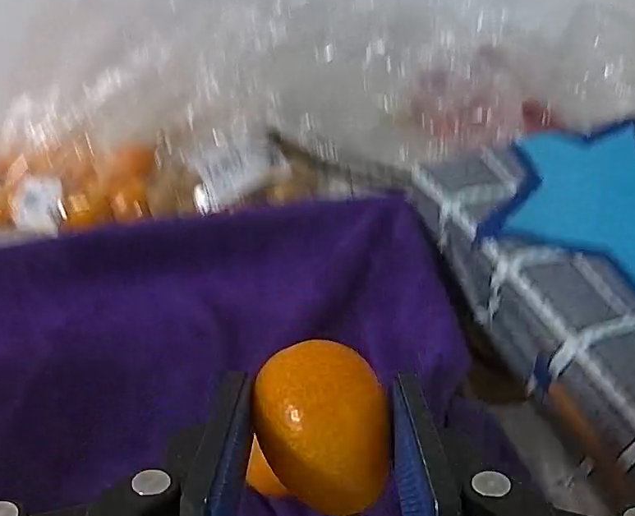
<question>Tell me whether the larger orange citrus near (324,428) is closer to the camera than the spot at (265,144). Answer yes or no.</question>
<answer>yes</answer>
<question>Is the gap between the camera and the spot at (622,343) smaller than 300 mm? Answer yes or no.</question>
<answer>yes</answer>
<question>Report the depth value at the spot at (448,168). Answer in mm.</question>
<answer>237 mm</answer>
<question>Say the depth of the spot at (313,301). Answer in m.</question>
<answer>0.229 m</answer>
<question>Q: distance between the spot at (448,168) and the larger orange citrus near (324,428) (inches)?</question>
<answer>6.6 in</answer>
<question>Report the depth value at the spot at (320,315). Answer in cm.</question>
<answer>22.6 cm</answer>
